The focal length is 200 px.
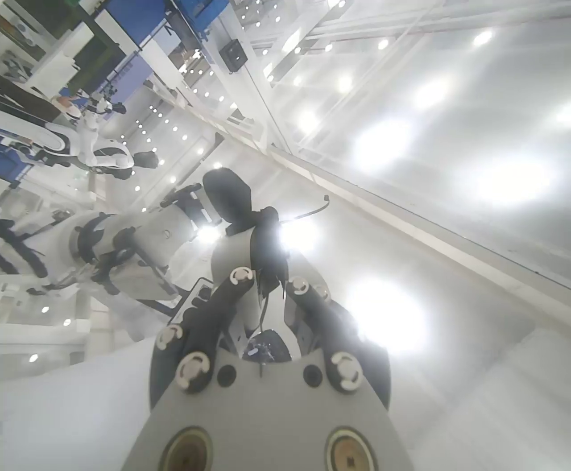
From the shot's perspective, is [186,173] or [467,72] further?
[186,173]

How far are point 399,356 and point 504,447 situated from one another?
1.190 meters

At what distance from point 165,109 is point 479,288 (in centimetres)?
890.3

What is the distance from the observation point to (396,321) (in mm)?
3035

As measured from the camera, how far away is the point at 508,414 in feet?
7.574

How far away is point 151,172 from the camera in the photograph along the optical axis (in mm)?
6260

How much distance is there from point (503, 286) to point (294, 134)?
188.98 inches

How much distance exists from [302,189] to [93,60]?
3751mm

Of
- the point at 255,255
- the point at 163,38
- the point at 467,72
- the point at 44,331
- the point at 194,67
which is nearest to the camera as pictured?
the point at 255,255

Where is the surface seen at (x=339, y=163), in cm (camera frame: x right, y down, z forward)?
(134.5, -146.5, 411.7)

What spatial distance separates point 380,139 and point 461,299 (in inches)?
113.36

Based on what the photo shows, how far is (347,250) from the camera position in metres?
3.802

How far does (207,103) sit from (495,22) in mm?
6300

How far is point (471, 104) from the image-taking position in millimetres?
2932

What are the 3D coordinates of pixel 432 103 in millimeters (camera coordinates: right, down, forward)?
(2585, -2139, 3263)

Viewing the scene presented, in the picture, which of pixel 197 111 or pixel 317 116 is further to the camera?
pixel 197 111

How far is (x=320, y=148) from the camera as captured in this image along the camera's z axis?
451.5cm

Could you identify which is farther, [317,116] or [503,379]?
[317,116]

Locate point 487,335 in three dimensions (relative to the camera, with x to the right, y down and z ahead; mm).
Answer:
(2768, 1326, 2591)

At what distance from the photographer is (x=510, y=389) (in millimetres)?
2362

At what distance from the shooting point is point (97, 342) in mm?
4034

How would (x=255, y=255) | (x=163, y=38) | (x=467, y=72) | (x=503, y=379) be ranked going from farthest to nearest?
(x=163, y=38)
(x=467, y=72)
(x=503, y=379)
(x=255, y=255)

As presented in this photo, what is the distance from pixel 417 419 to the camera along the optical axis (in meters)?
2.602
